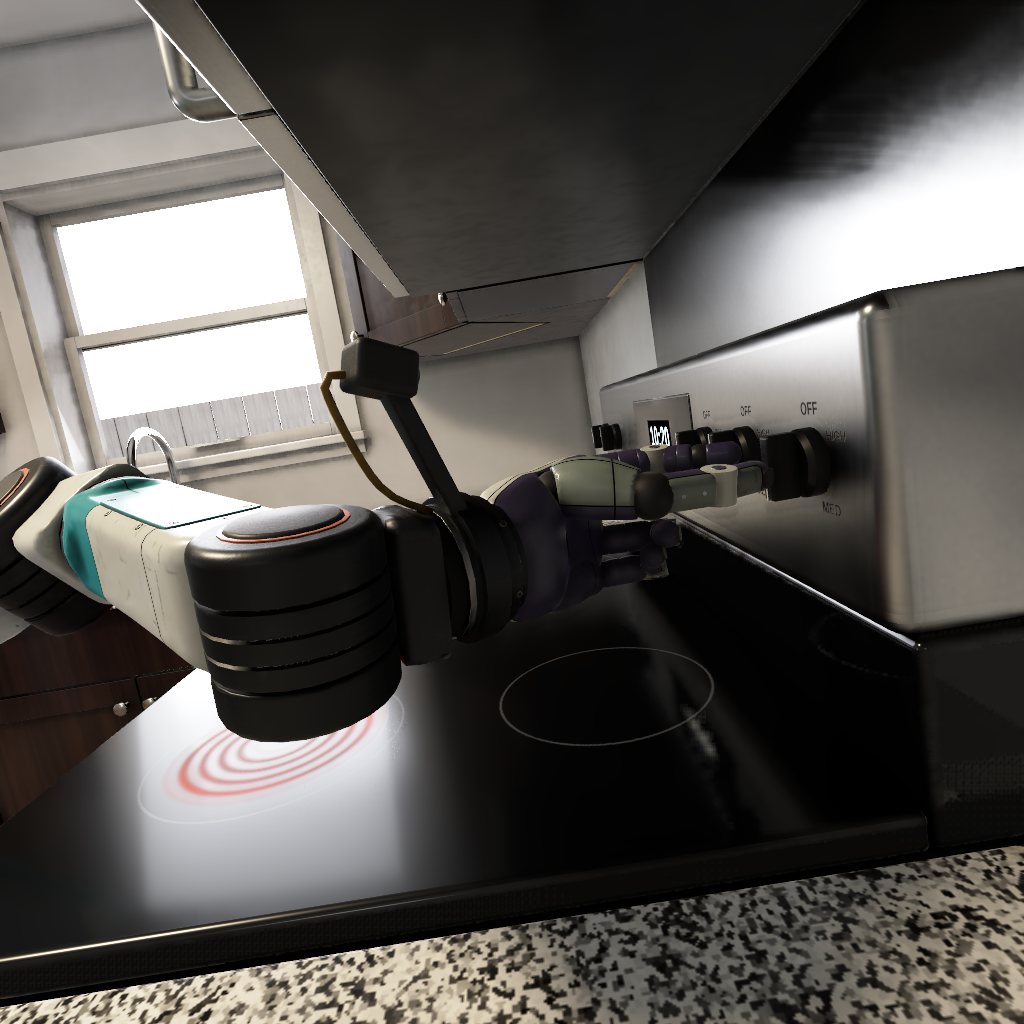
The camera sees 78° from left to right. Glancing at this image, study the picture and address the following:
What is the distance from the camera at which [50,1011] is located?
27.2cm

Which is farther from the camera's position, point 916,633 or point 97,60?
point 97,60

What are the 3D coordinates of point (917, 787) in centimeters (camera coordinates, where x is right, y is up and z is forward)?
(19.4, -13.1, 30.1)

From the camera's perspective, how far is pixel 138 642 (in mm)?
1365

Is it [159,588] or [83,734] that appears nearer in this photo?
[159,588]

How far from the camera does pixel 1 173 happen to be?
1779mm

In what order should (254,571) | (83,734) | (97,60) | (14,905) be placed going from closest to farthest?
(254,571), (14,905), (83,734), (97,60)

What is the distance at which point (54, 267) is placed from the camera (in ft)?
6.428

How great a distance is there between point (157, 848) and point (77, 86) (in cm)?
222.0

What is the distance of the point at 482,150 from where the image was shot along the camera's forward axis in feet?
1.662

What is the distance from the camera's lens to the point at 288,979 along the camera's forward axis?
0.268m

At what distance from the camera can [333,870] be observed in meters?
0.323

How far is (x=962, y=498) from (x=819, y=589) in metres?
0.095

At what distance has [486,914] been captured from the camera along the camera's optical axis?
0.297 meters

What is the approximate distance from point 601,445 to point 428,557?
2.436ft

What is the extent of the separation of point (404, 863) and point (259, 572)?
20.1cm

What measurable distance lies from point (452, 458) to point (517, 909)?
5.521 ft

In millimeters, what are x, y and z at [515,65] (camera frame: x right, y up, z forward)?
(2, 278, 393)

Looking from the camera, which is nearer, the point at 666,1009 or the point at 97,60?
the point at 666,1009

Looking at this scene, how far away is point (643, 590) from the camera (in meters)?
0.706

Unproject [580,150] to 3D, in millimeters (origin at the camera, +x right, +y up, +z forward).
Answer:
(59, 309, 539)

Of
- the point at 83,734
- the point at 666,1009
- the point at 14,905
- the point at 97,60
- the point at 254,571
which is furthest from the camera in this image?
the point at 97,60

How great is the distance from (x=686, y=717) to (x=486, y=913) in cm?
18.2
